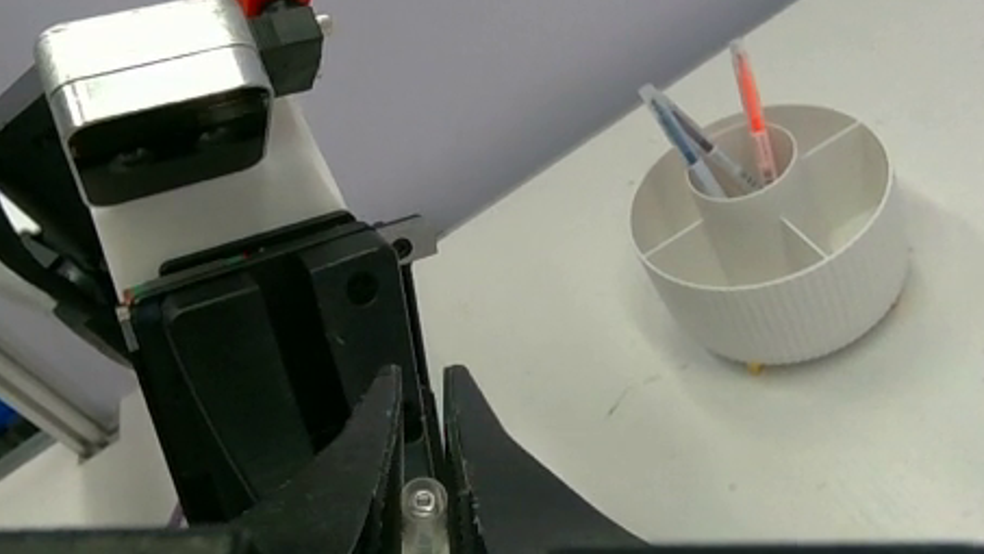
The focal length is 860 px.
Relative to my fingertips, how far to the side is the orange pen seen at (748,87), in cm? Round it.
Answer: I'd say 18 centimeters right.
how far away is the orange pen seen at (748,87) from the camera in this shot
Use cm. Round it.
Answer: 48 centimeters from the camera.
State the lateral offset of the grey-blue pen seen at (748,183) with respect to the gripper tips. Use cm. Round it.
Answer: 18 centimeters right.
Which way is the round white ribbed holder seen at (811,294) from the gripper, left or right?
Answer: right
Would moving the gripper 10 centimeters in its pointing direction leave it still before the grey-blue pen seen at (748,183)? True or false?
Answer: True.
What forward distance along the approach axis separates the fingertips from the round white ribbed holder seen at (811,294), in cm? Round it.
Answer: Still 19 centimeters.
